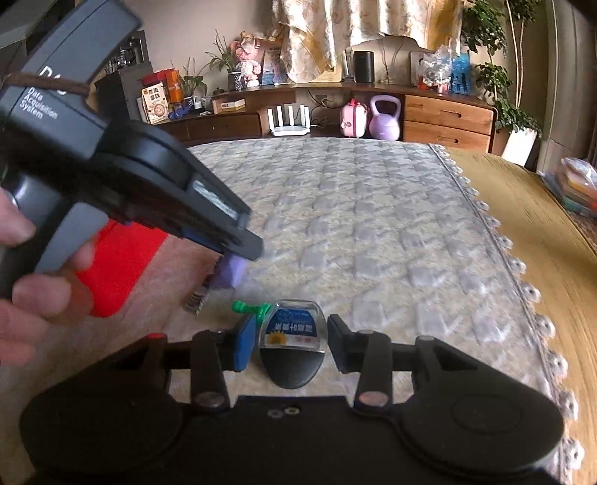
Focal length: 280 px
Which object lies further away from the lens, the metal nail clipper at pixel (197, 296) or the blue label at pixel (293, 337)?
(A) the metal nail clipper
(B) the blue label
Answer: (A) the metal nail clipper
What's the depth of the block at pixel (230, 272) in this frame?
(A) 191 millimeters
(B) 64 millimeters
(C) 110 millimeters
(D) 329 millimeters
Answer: (A) 191 millimeters
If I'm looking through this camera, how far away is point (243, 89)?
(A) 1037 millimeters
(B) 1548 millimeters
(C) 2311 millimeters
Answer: (B) 1548 millimeters
